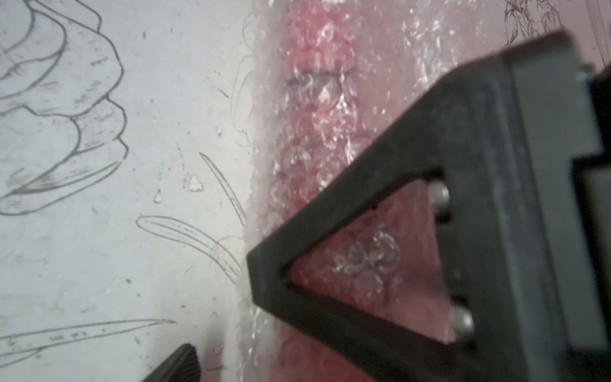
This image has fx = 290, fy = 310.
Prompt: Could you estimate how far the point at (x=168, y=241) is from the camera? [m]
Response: Estimated at 0.118 meters.

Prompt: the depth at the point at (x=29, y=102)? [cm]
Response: About 10.6 centimeters from the camera.

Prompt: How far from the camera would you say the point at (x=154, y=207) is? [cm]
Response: Approximately 11.7 centimeters.

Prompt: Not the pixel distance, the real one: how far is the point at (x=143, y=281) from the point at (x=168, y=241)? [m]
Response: About 0.016 meters apart.

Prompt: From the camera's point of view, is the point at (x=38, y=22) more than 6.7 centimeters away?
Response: Yes.

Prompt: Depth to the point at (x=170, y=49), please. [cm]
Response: Approximately 12.5 centimeters.

